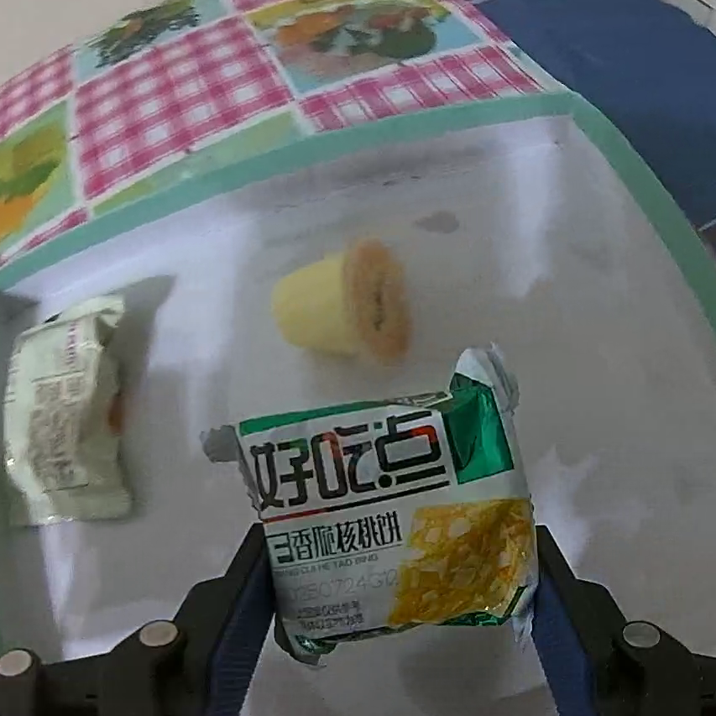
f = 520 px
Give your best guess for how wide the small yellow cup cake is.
about 4.4 cm
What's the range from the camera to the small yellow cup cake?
about 15.2 cm
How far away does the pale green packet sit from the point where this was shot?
about 16.0 cm
